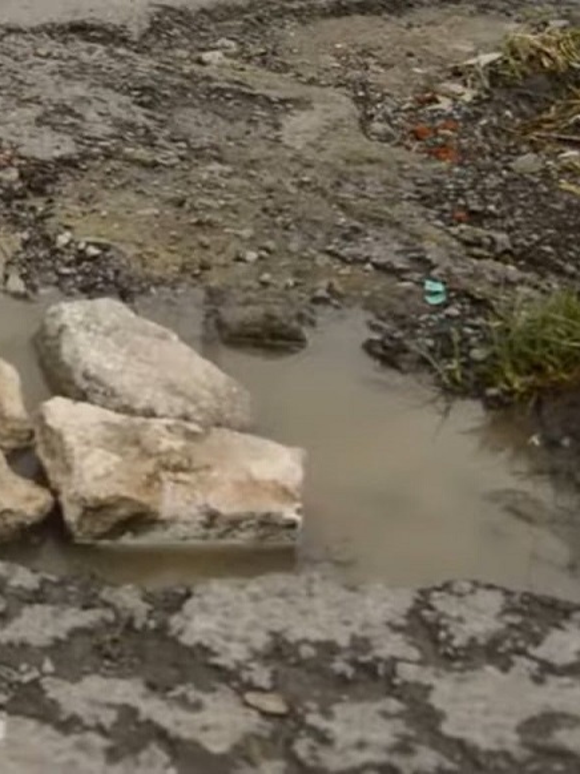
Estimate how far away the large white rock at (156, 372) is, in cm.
270.1
